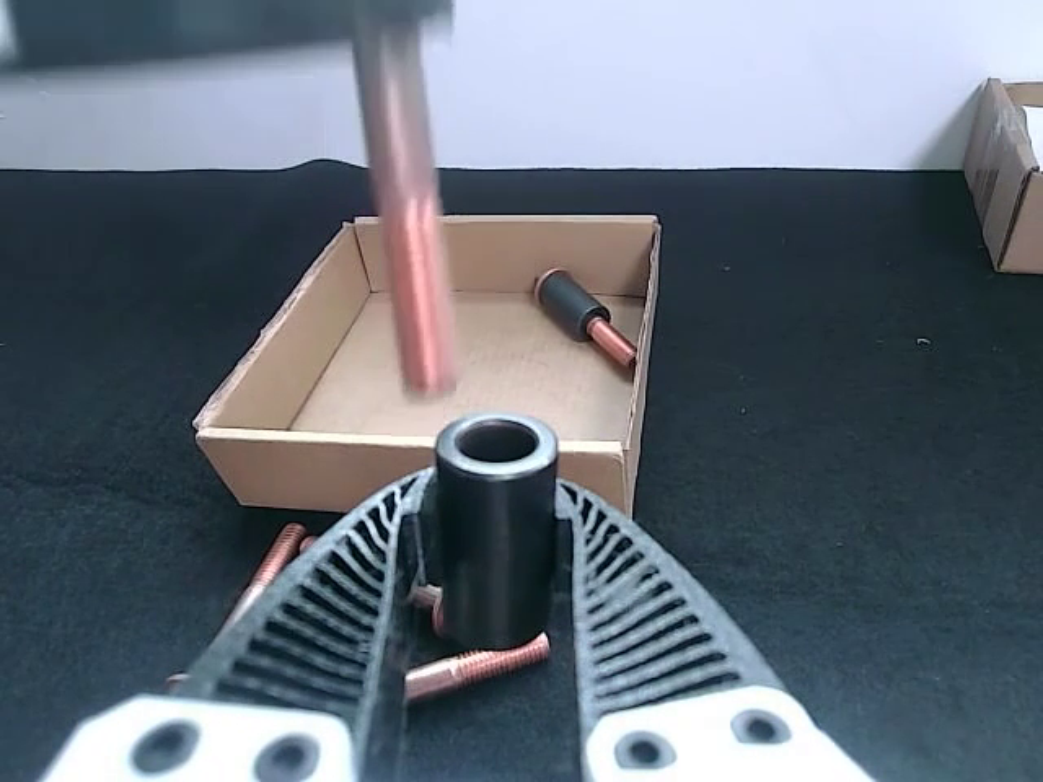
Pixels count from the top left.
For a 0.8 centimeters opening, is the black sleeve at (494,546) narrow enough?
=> no
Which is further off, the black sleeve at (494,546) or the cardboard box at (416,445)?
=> the cardboard box
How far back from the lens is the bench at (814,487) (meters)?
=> about 0.272 meters
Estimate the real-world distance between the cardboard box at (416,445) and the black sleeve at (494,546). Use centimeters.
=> about 13.6 centimeters
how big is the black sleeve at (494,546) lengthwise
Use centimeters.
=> about 3.9 centimeters
